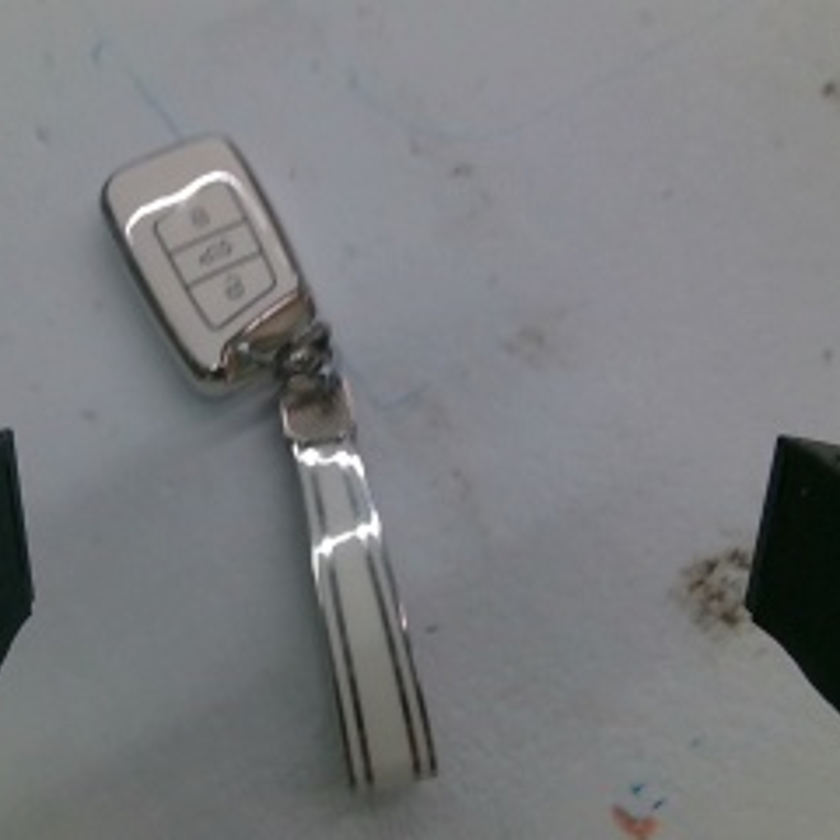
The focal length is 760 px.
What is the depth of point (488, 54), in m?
0.231
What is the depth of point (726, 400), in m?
0.189
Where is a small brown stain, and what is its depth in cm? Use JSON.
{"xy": [715, 575], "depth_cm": 17.4}
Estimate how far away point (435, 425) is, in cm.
18.8
